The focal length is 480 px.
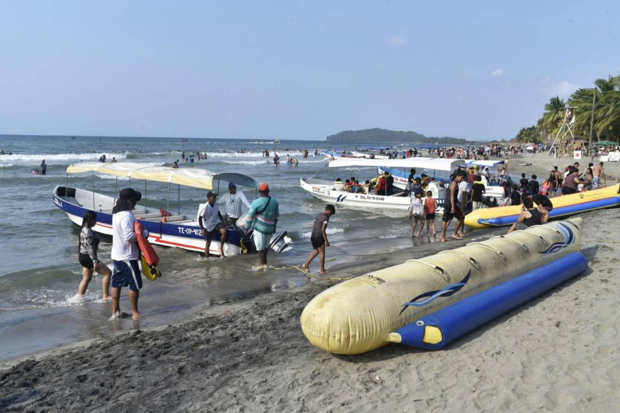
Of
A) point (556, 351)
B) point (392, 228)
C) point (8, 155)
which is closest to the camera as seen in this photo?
point (556, 351)

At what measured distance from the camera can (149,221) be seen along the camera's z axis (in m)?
12.7

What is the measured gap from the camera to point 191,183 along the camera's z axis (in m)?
12.5

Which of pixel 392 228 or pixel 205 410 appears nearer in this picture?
pixel 205 410

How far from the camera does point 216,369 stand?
5.15m

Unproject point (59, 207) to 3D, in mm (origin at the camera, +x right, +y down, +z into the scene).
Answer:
(-8218, 20, 15648)

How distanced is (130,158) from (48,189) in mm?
37759

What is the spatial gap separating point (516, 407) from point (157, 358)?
3853mm

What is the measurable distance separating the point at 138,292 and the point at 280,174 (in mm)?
36665

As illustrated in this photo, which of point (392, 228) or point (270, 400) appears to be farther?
point (392, 228)

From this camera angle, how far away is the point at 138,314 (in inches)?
285

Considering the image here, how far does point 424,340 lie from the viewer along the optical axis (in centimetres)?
502

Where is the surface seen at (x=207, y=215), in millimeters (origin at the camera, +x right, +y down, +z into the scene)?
(-2479, 207, 11492)

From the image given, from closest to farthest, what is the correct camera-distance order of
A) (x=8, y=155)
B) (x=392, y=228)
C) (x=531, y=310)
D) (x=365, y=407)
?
(x=365, y=407)
(x=531, y=310)
(x=392, y=228)
(x=8, y=155)

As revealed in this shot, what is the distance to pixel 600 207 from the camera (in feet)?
47.2

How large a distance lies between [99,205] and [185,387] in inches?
540

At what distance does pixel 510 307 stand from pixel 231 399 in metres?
3.62

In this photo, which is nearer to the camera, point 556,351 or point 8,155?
point 556,351

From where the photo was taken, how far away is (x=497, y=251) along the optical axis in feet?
21.3

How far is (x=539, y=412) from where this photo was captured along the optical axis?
3902 millimetres

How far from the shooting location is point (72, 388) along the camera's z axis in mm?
4902

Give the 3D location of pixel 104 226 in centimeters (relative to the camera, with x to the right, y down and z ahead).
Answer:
(-590, 56, 1367)

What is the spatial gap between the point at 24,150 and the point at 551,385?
78.5m
